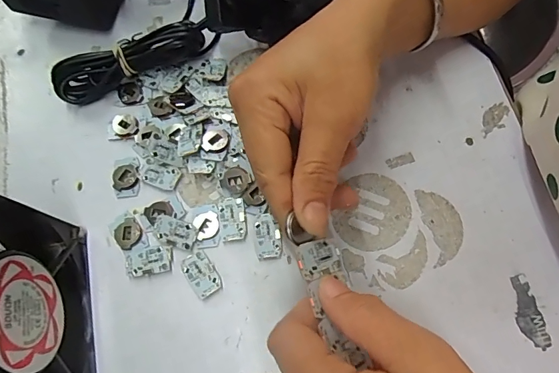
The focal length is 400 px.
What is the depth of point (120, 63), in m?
0.288
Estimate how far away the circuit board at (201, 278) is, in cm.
26.5
